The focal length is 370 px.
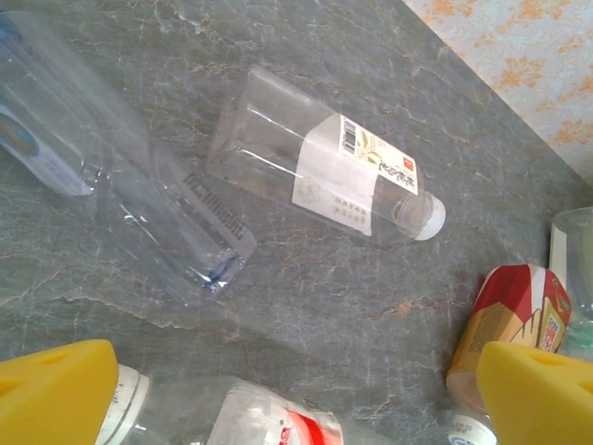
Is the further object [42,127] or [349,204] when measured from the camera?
[349,204]

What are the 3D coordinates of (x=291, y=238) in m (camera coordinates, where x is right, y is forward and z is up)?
(0.000, 0.267, -0.011)

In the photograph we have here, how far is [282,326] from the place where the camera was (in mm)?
247

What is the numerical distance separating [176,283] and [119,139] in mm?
87

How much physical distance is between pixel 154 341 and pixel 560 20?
51.8 centimetres

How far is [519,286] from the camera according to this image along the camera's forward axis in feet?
1.094

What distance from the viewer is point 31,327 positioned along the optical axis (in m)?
0.176

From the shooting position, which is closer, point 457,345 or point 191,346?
point 191,346

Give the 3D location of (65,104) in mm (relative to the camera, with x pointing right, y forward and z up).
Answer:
(-99, 158, 52)

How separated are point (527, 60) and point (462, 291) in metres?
0.312

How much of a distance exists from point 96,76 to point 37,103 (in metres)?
0.030

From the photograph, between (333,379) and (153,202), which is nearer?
(153,202)

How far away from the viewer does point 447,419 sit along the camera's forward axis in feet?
0.964

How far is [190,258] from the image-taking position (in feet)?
0.613

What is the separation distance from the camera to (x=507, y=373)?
0.273 feet

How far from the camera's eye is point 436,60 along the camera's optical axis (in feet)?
1.415

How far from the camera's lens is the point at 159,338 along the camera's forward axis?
0.673 ft
